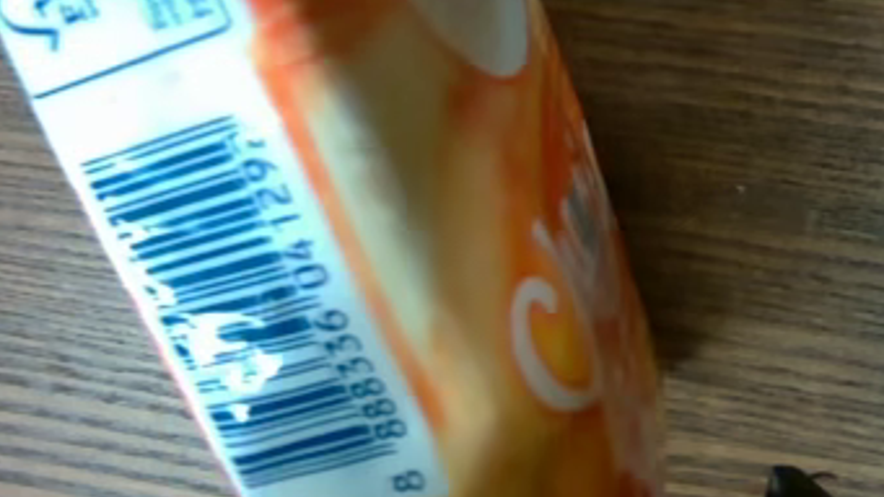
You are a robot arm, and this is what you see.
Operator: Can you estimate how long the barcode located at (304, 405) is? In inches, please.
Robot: Somewhere around 1 in.
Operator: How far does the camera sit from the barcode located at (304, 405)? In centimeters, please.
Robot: Estimated at 6 cm.
